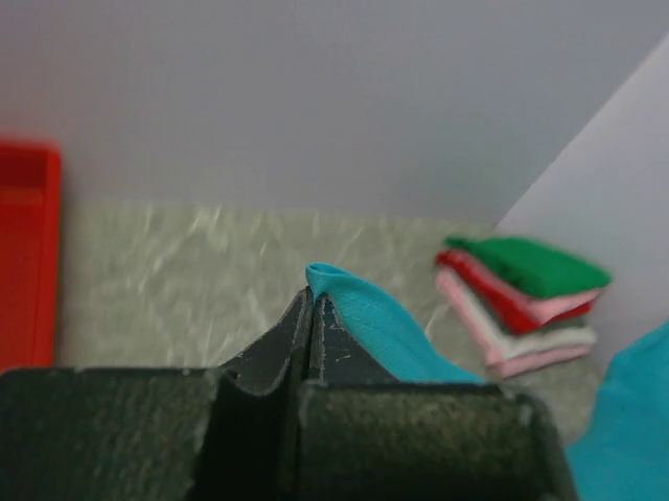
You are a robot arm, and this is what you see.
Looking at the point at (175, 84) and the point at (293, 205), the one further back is the point at (293, 205).
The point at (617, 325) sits 77.6 centimeters from the camera.
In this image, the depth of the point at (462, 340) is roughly 69.3 centimeters.
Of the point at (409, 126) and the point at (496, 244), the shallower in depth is the point at (409, 126).
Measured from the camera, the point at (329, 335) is 10.1 centimeters away.
